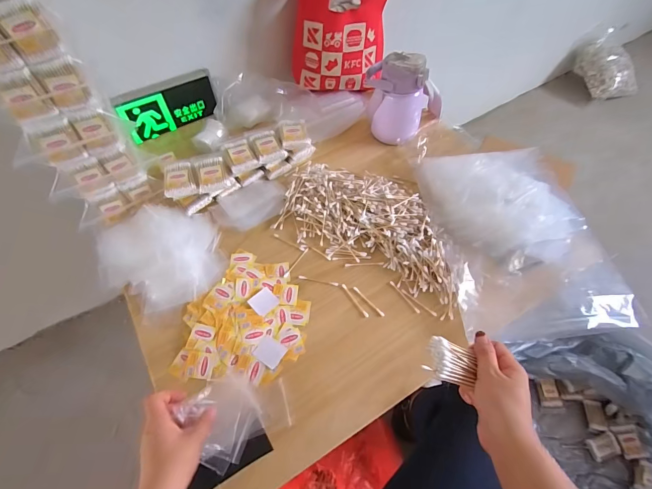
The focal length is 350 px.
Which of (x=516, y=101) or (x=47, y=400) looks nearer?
(x=47, y=400)

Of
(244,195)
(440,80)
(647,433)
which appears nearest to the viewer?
(244,195)

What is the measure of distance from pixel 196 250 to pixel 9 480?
3.293 feet

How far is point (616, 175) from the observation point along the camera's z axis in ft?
4.454

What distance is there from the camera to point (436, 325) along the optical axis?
0.560m

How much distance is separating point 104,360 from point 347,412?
3.422 feet

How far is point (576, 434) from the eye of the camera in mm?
906

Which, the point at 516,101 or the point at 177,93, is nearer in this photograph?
the point at 177,93

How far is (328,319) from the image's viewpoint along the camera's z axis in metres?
0.575

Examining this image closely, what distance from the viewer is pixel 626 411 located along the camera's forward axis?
3.013 feet

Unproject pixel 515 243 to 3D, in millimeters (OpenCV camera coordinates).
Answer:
(326, -1, 594)

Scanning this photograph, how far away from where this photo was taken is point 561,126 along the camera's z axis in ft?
5.411

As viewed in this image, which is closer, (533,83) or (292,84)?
(292,84)

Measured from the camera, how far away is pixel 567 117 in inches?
65.69

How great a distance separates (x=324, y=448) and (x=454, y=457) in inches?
6.99

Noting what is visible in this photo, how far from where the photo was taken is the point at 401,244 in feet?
2.028

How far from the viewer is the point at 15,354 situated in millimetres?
1065

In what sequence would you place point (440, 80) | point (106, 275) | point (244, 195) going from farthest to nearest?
point (440, 80) → point (244, 195) → point (106, 275)

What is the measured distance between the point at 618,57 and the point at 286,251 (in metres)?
2.043

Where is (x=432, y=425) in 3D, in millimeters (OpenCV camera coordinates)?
(165, 280, 536)

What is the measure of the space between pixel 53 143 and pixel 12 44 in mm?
142

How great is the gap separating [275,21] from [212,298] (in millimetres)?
649

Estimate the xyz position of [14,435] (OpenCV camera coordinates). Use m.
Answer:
(-0.924, 0.567, 1.025)
